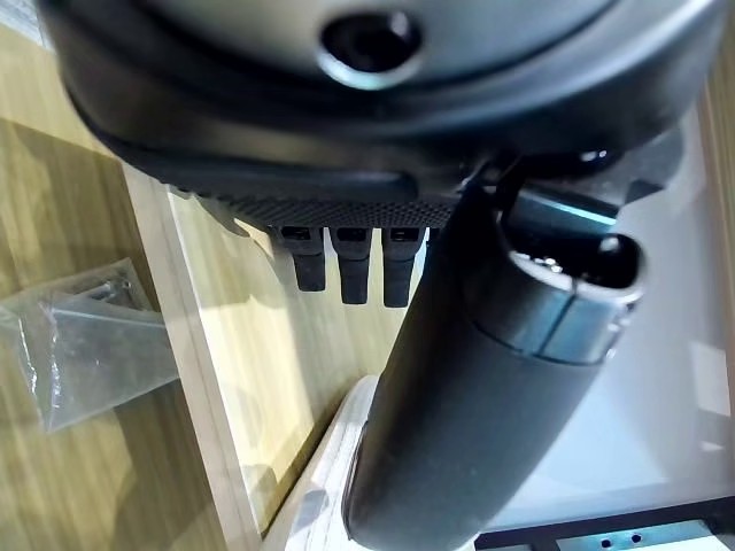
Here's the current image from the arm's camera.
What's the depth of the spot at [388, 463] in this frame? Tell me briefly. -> The spot at [388, 463] sits 3.0 inches from the camera.
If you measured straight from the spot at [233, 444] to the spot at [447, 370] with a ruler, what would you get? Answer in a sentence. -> The Euclidean distance from the spot at [233, 444] to the spot at [447, 370] measures 3.5 inches.
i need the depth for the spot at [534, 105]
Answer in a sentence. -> The distance from the camera to the spot at [534, 105] comes out to 1.8 inches.
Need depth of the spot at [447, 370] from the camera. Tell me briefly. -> The depth of the spot at [447, 370] is 2.5 inches.
